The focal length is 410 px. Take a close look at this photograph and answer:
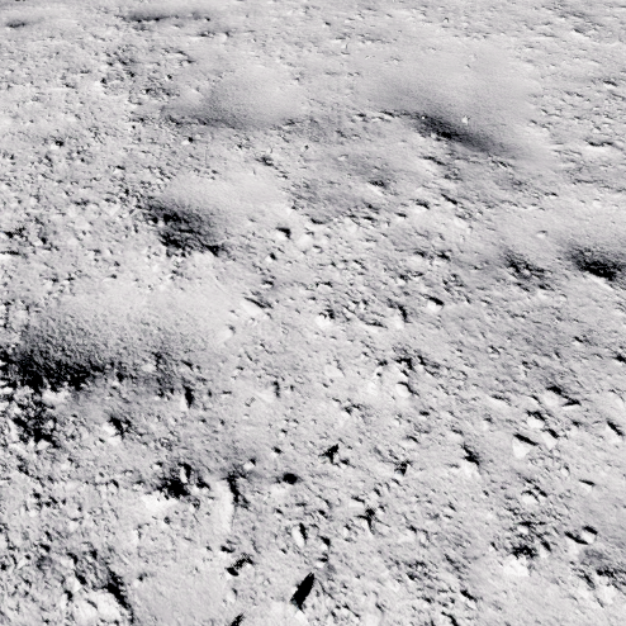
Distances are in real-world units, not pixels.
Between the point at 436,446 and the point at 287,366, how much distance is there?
2.38 ft

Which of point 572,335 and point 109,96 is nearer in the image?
point 572,335

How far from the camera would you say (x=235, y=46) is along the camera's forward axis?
12.8 ft

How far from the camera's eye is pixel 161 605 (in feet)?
4.24

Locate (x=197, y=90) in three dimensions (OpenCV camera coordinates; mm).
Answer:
(-935, -1770, 3436)

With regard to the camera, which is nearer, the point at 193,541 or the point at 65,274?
the point at 193,541

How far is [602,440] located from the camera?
159 cm

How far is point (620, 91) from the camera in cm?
319

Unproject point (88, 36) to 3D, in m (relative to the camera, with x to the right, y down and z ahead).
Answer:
(-2.19, -2.66, 4.18)

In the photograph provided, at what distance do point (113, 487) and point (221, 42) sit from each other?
13.0ft

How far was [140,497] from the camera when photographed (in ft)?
4.94

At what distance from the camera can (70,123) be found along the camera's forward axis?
3.21m

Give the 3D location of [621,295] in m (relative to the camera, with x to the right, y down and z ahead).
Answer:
(1.52, -0.07, 2.03)

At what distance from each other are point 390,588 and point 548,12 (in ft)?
16.5

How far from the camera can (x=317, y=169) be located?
108 inches

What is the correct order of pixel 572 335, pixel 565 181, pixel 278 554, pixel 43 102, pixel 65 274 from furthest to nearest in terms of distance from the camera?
1. pixel 43 102
2. pixel 565 181
3. pixel 65 274
4. pixel 572 335
5. pixel 278 554

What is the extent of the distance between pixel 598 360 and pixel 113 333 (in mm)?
2269

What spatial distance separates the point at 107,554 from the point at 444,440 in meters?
1.35

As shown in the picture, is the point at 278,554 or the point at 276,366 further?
the point at 276,366

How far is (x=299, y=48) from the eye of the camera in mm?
3807

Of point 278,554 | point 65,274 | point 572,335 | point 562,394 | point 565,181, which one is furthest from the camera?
point 565,181

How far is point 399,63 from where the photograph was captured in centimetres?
356

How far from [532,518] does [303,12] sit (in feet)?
15.7
